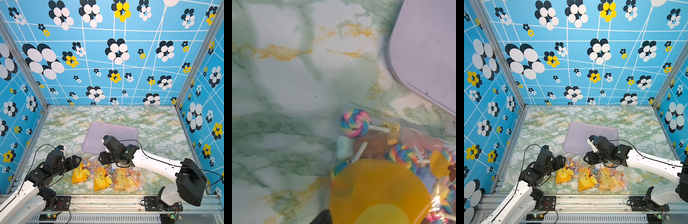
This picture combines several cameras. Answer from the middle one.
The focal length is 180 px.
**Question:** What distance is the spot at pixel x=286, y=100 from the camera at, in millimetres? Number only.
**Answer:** 165

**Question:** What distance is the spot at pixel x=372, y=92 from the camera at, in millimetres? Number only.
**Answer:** 180

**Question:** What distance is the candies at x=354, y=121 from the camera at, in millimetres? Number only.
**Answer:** 164

